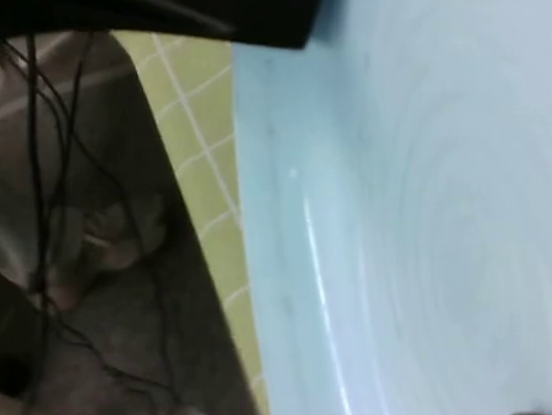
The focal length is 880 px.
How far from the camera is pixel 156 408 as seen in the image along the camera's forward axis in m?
1.502

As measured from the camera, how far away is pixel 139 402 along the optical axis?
152.6cm

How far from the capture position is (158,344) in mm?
1561

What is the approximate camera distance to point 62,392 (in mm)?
1610

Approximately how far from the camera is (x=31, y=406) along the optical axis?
1.632 metres

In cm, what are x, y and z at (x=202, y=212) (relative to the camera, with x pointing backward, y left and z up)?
(-48.7, 4.1, -0.3)

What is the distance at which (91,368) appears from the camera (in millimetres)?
1605

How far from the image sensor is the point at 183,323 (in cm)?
155.5

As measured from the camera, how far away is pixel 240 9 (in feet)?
0.577

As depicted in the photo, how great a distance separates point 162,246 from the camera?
5.431ft
